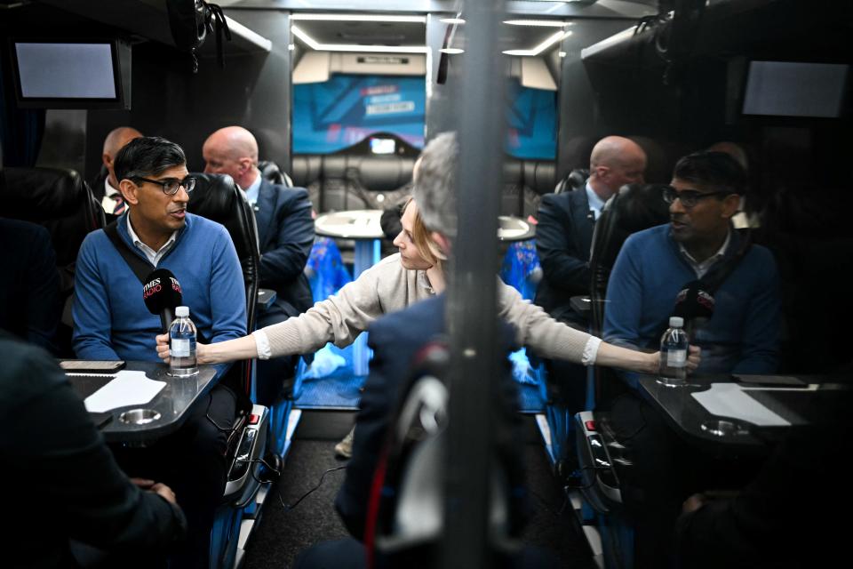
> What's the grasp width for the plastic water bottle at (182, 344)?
Approx. 0.07 m.
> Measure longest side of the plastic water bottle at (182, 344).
Approx. 0.18 m.
